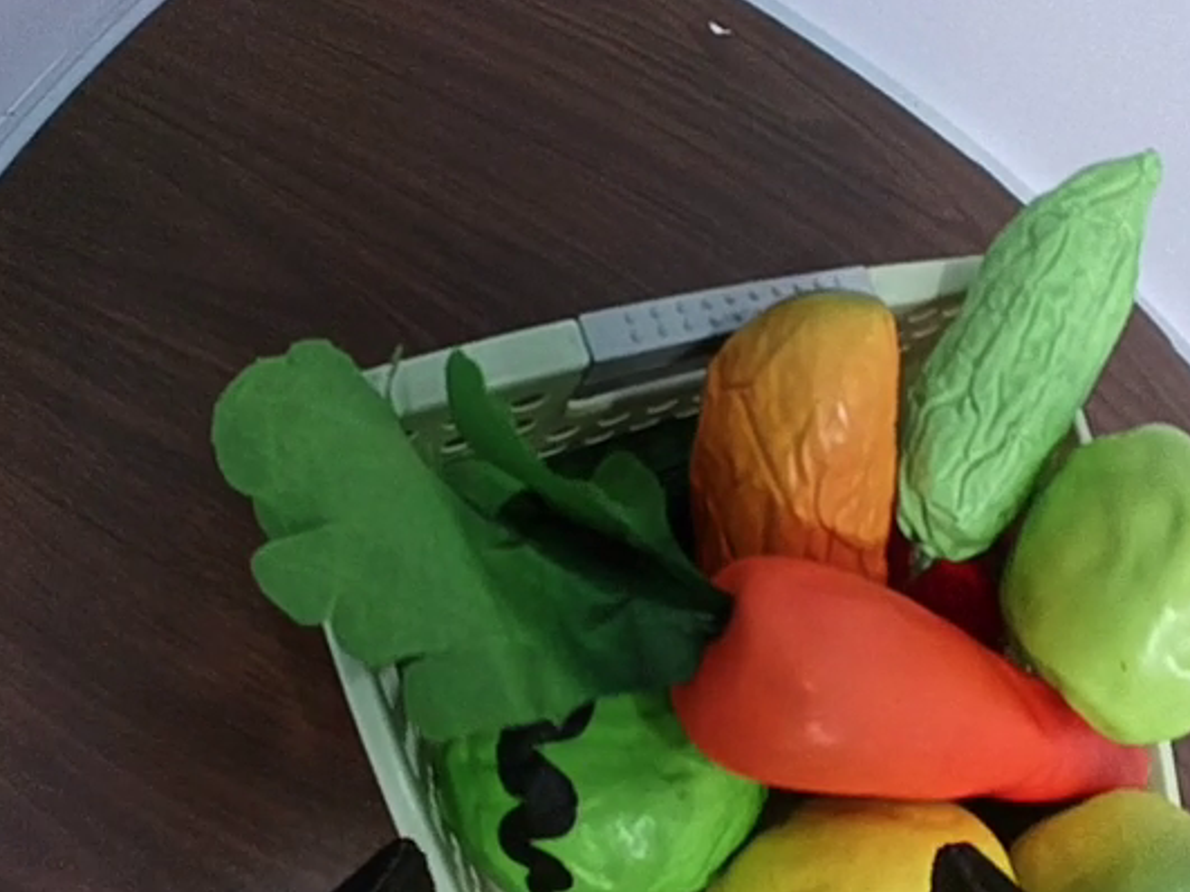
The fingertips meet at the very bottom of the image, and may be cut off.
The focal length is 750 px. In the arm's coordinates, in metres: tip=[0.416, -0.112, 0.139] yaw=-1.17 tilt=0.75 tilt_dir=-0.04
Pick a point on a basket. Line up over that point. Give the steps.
Basket: pixel (588, 379)
Spot straight below the gripper: (593, 825)
Error right in the image ≈ -0.001 m
Error up in the image ≈ 0.092 m
Image right, in the arm's axes = (cos(yaw), sin(yaw)) = (cos(-1.17), sin(-1.17)) = (0.390, -0.921)
Image up, in the arm's axes = (-sin(yaw), cos(yaw)) = (0.921, 0.390)
Move = error right × image right + error up × image up = -0.001 × (0.390, -0.921) + 0.092 × (0.921, 0.390) = (0.084, 0.037) m
Goal = tip + move = (0.416, -0.112) + (0.084, 0.037) = (0.500, -0.075) m
Distance to move = √(0.084² + 0.037²) = 0.092 m
Already lined up (within 0.02 m)? 0.092 ≥ 0.02, so no
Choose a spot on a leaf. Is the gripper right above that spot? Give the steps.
Leaf: pixel (512, 610)
Spot straight below the gripper: (593, 825)
Error right in the image ≈ -0.022 m
Error up in the image ≈ 0.038 m
Image right, in the arm's axes = (cos(yaw), sin(yaw)) = (cos(-1.17), sin(-1.17)) = (0.390, -0.921)
Image up, in the arm's axes = (-sin(yaw), cos(yaw)) = (0.921, 0.390)
Move = error right × image right + error up × image up = -0.022 × (0.390, -0.921) + 0.038 × (0.921, 0.390) = (0.026, 0.035) m
Goal = tip + move = (0.416, -0.112) + (0.026, 0.035) = (0.442, -0.077) m
Distance to move = √(0.026² + 0.035²) = 0.044 m
Lined up (within 0.02 m)? 0.044 ≥ 0.02, so no
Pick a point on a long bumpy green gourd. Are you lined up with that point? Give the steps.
Long bumpy green gourd: pixel (1000, 391)
Spot straight below the gripper: (593, 825)
Error right in the image ≈ 0.087 m
Error up in the image ≈ 0.091 m
Image right, in the arm's axes = (cos(yaw), sin(yaw)) = (cos(-1.17), sin(-1.17)) = (0.390, -0.921)
Image up, in the arm's axes = (-sin(yaw), cos(yaw)) = (0.921, 0.390)
Move = error right × image right + error up × image up = 0.087 × (0.390, -0.921) + 0.091 × (0.921, 0.390) = (0.118, -0.045) m
Goal = tip + move = (0.416, -0.112) + (0.118, -0.045) = (0.534, -0.157) m
Distance to move = √(0.118² + (-0.045)²) = 0.126 m
Lined up (within 0.02 m)? 0.126 ≥ 0.02, so no
